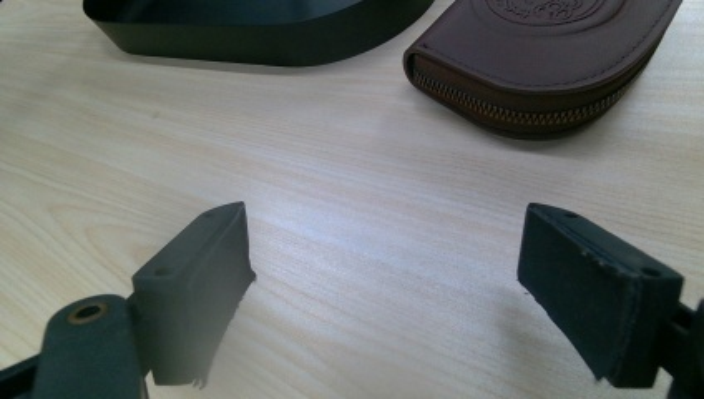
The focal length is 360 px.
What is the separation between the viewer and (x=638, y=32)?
5.22 inches

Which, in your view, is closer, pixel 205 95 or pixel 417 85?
pixel 417 85

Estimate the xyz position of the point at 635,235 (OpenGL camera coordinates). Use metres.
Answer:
(0.098, -0.012, -0.124)

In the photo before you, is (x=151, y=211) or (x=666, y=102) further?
(x=151, y=211)

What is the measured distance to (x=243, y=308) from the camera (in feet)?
0.49

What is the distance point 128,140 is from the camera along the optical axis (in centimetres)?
22.8

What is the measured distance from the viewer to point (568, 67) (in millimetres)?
132

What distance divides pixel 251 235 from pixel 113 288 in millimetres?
73

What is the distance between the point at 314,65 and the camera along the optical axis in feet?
0.71

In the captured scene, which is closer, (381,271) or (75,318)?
(75,318)

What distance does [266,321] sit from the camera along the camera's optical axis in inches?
5.64

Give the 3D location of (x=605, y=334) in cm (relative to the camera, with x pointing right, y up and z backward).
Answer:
(4.9, -2.6, -6.9)

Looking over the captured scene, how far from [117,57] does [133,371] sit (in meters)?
0.32

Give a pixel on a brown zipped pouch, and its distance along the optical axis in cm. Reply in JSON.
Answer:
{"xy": [548, 57], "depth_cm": 13.6}

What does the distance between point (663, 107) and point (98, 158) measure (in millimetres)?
297

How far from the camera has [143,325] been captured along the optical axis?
6.4cm

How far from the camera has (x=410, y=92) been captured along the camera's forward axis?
0.603 feet

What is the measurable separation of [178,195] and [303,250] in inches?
3.28
